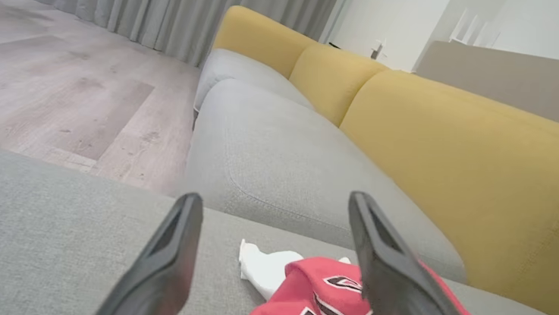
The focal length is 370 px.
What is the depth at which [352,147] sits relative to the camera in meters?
1.269

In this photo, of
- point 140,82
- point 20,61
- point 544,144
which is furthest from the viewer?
point 140,82

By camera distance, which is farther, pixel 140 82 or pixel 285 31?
pixel 285 31

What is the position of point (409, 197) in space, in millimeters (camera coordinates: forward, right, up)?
(1000, 349, -110)

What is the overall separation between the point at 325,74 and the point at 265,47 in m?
0.821

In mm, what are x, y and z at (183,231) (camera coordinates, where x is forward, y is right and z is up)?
(90, -24, -18)

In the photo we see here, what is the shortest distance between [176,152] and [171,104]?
2.122ft

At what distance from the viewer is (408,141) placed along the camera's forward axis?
119.8 cm

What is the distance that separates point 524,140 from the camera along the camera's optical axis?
0.825m

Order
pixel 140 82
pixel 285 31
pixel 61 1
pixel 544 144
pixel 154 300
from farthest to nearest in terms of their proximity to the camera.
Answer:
pixel 61 1 → pixel 285 31 → pixel 140 82 → pixel 544 144 → pixel 154 300

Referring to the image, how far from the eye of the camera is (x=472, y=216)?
0.852 m

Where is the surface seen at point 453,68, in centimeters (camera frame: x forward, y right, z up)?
(165.0, 76.1, 38.7)

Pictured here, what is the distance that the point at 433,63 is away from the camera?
1.805 metres

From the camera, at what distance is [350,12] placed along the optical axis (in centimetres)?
305.8

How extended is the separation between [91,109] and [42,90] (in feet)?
0.649

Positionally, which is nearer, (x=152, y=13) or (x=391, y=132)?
(x=391, y=132)

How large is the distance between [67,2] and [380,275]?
3809mm

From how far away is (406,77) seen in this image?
56.89 inches

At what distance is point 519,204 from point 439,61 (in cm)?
117.1

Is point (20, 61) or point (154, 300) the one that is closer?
point (154, 300)

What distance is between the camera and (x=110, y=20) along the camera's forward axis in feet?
10.667

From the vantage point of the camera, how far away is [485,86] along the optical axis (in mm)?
1436

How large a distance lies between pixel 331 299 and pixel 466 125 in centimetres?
92.1
